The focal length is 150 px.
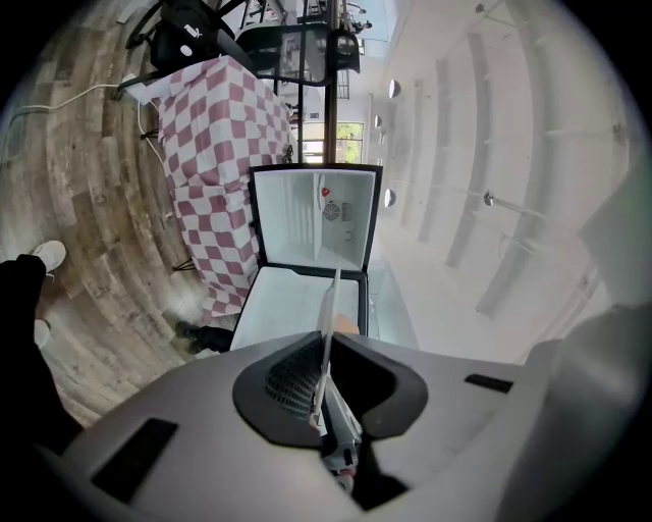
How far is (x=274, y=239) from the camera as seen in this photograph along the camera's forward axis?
701mm

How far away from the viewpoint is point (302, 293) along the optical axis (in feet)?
1.866

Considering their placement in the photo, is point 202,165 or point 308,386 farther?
point 202,165

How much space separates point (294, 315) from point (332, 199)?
0.534m

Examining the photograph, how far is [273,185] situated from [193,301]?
1169 mm

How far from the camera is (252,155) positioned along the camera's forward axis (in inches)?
20.21

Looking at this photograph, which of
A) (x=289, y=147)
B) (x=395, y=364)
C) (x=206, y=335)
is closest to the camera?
(x=395, y=364)

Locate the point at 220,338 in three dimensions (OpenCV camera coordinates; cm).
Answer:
(-90.8, 69.5, 109.5)

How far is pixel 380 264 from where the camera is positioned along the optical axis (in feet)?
11.677

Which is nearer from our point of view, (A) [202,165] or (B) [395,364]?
(B) [395,364]

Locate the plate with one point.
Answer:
(330,325)

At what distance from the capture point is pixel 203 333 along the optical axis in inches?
42.36

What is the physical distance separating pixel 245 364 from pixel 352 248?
733 mm

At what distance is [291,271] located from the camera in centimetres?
58.2

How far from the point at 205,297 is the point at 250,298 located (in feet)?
3.477

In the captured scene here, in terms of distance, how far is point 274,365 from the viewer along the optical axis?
0.202 ft

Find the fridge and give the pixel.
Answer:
(317, 219)

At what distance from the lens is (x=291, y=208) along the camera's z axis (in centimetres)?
75.7

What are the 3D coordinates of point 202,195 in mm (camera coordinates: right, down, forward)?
(-444, -232, 445)
